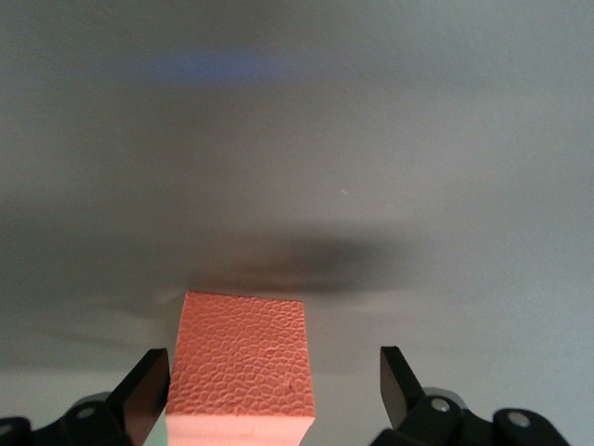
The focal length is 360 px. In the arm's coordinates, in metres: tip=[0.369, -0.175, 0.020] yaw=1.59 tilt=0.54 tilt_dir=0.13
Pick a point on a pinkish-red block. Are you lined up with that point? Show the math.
Pinkish-red block: pixel (242, 390)
Spot straight below the gripper: (275, 355)
Gap right in the image: about -0.012 m
Gap up in the image: about 0.014 m (measured parallel to the ground, though from here the point appears below the landing spot)
Image right, in the arm's axes = (cos(yaw), sin(yaw)) = (cos(1.59), sin(1.59)) = (-0.019, 1.000)
Image up, in the arm's axes = (-sin(yaw), cos(yaw)) = (-1.000, -0.019)
Move = gap right * image right + gap up * image up = -0.012 * (-0.019, 1.000) + 0.014 * (-1.000, -0.019) = (-0.014, -0.012) m
New position = tip + move = (0.369, -0.175) + (-0.014, -0.012) = (0.355, -0.187) m
Length of the move = sqrt((-0.014)^2 + (-0.012)^2) = 0.018 m
Lined up (within 0.02 m)? 0.018 < 0.02, so yes
